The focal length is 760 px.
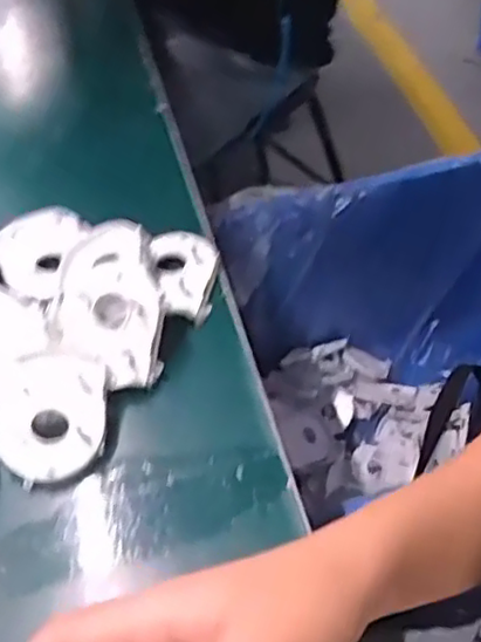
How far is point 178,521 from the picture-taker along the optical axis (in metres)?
0.439

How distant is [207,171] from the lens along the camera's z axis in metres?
1.280

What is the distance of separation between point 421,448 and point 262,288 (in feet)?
0.902

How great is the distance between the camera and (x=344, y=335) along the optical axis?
1.015 metres

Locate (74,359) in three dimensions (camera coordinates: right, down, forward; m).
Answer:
(-0.106, 0.026, 0.497)

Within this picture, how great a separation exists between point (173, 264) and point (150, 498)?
194mm

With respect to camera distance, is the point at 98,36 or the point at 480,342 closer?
the point at 98,36

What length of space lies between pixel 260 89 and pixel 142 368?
2.453 feet

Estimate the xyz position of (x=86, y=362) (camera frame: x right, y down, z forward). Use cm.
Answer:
(-9.8, 2.8, 49.2)

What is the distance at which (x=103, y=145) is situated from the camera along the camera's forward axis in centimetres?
93.3

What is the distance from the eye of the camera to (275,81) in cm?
114.4

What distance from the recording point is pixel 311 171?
5.000 ft

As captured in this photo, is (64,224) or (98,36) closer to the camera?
(64,224)

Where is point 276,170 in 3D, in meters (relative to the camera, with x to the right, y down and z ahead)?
(0.075, -0.294, 1.527)

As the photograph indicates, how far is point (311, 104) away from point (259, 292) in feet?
1.720

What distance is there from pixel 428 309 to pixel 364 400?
0.153 m

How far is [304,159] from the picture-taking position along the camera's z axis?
1.489 metres

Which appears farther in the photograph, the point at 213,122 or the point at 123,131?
the point at 213,122

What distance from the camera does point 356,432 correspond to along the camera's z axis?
0.976m

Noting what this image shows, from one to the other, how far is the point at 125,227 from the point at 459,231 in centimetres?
51.7

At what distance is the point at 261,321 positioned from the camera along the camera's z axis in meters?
0.968

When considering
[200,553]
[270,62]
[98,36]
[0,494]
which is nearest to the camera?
[200,553]

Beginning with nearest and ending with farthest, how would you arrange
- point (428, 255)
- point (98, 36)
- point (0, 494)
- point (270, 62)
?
point (0, 494) → point (98, 36) → point (428, 255) → point (270, 62)
